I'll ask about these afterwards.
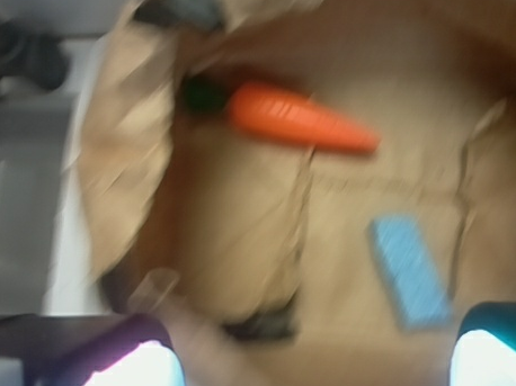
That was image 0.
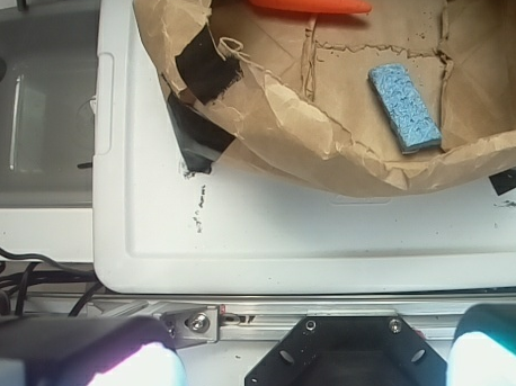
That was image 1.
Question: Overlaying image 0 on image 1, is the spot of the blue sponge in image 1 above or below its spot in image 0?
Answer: above

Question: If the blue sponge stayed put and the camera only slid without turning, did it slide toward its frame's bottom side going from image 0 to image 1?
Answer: yes

